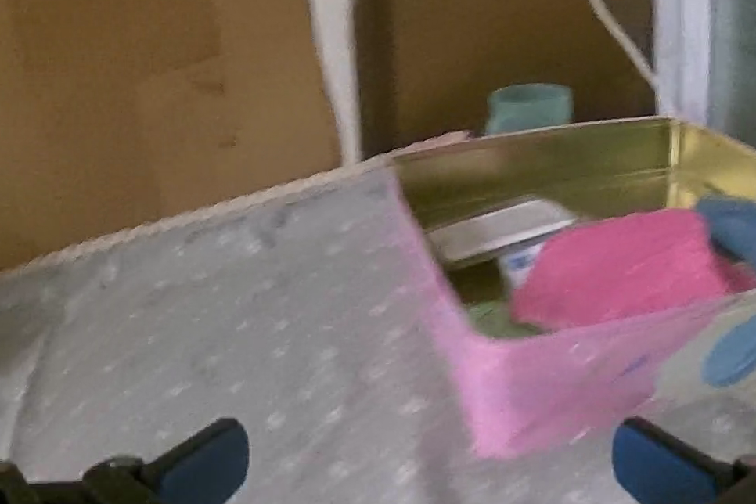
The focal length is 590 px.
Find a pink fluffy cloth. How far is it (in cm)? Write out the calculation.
Location: (634, 264)
Edge pixels: (518, 289), (711, 248)
Span in pixels = √((711 − 518)² + (289 − 248)²) = 197 px
Real span ≈ 11.7 cm
Depth = focal length × real span / span in pixels = 590 × 11.7 / 197 = 35.0 cm
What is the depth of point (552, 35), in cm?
53.9
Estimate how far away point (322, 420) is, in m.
0.308
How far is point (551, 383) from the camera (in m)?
0.255
